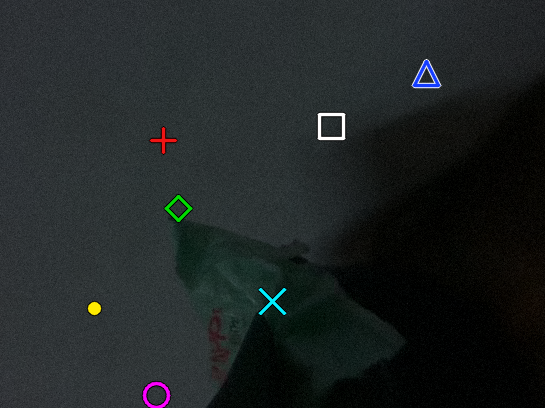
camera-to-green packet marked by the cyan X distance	9 centimetres.
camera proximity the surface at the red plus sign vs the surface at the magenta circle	The surface at the red plus sign.
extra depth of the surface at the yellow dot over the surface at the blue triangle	7 centimetres.
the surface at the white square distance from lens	16 centimetres.
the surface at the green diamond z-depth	18 centimetres.
